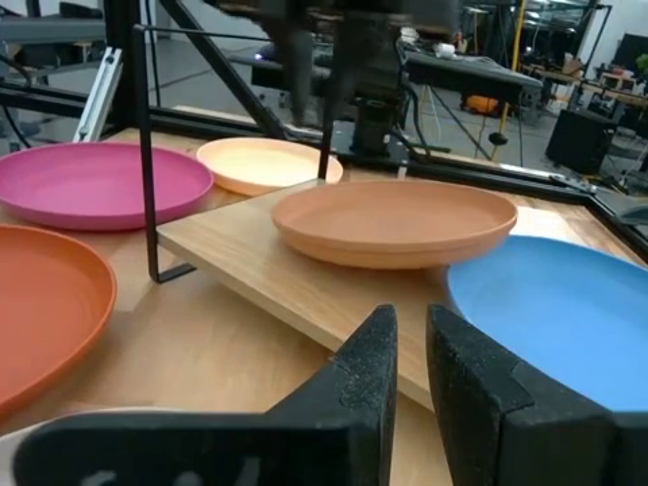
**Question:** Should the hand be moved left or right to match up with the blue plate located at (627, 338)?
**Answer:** Right, that's it.

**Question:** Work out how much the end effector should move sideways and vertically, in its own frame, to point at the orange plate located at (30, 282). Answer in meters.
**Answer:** It's 0.245m to the left and 0.072m down in the gripper's frame.

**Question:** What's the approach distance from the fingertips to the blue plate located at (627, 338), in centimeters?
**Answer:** Roughly 17.4cm.

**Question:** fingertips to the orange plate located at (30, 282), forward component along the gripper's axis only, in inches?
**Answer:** Approximately 6.7in.

